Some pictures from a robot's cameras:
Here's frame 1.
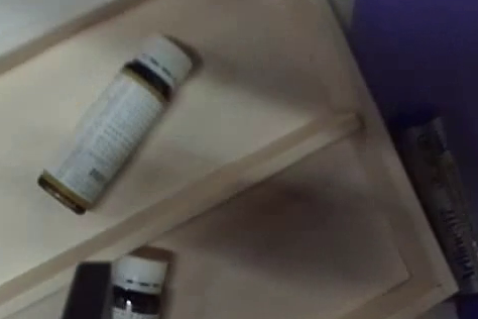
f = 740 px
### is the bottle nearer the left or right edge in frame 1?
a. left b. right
a

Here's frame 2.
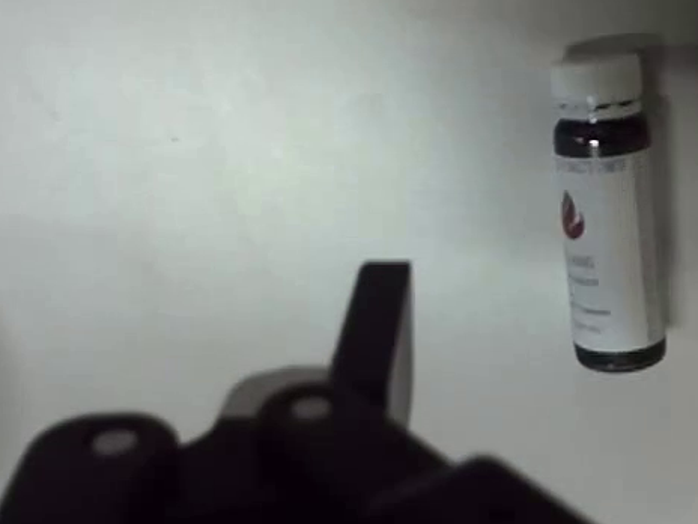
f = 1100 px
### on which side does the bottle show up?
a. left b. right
b

